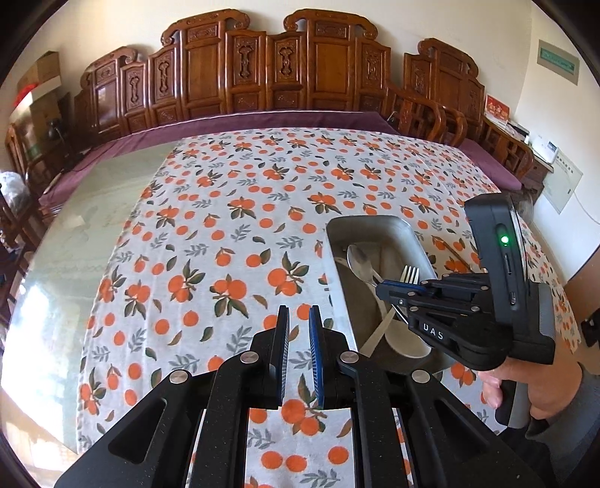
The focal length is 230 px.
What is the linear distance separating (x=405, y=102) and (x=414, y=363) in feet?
3.80

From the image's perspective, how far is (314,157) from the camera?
0.49 m

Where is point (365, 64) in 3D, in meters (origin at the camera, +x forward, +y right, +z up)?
(0.925, 0.368, 1.075)

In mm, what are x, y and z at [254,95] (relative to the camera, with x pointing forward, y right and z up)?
(1020, -246, 869)

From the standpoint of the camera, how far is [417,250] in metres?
0.27

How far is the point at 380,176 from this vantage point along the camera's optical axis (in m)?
0.46

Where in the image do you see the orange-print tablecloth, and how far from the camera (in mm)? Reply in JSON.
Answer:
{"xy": [225, 225], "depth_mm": 350}

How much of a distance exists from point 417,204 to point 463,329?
34.8cm

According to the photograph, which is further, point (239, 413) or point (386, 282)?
point (386, 282)

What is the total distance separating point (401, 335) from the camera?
0.23 meters

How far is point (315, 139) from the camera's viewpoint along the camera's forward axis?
22.39 inches

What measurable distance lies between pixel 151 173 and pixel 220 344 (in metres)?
0.47

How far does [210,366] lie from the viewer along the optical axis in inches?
8.60

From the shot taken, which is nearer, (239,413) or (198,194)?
(239,413)

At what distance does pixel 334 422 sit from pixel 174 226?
1.199 feet

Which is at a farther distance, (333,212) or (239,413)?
(333,212)

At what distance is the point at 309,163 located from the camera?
0.48m

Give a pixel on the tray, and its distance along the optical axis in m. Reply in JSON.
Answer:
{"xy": [338, 285], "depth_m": 0.236}

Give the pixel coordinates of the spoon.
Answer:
(360, 261)

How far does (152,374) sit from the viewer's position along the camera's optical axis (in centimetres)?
20.2
